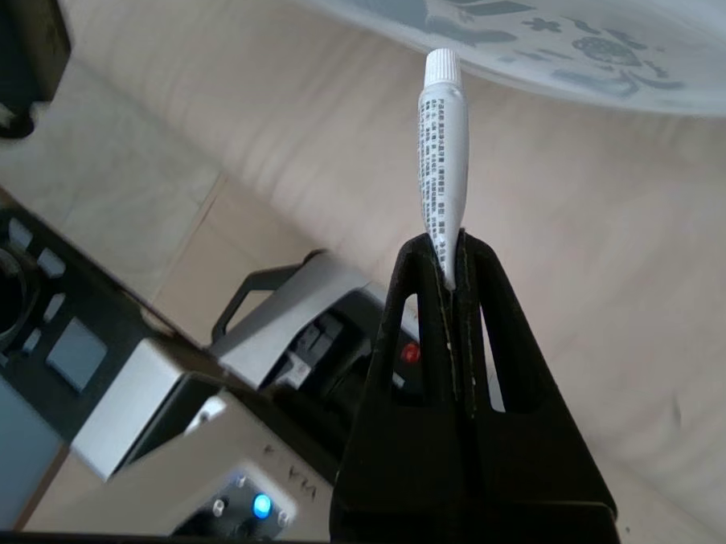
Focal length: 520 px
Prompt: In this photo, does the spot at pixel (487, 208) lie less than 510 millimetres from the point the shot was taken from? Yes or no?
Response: yes

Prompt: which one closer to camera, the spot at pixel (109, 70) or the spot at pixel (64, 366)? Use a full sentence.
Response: Of the two, the spot at pixel (109, 70) and the spot at pixel (64, 366), the one nearest the camera is the spot at pixel (109, 70).

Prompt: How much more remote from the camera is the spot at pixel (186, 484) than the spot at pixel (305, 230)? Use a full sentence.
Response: With the spot at pixel (305, 230) set to zero depth, the spot at pixel (186, 484) sits at 103 millimetres.

